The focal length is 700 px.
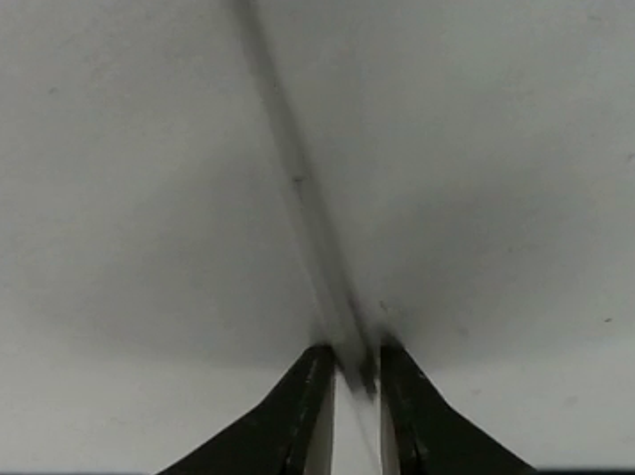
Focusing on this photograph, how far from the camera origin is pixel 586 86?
0.315 feet

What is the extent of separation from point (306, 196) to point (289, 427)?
0.125ft

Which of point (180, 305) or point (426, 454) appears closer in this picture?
point (426, 454)

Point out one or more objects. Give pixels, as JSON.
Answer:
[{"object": "thin clear stick", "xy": [257, 61]}]

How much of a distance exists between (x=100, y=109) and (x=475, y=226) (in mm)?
62

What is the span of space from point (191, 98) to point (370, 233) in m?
0.037

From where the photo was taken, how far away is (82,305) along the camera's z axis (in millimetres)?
141

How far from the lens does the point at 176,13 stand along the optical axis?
0.309 feet

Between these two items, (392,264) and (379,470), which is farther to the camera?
(379,470)

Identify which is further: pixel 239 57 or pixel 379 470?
pixel 379 470

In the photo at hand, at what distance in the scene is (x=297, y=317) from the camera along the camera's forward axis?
13.8 centimetres

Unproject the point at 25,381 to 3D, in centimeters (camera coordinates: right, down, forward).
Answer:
(-6.7, 3.3, 16.3)

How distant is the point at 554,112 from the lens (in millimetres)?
99

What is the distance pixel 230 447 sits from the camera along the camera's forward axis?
0.291 ft

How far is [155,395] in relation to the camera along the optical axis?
0.535ft

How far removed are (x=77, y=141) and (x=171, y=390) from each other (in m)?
0.070

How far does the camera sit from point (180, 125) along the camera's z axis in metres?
0.107

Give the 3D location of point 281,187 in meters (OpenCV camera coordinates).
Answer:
(-0.006, -0.008, 0.114)
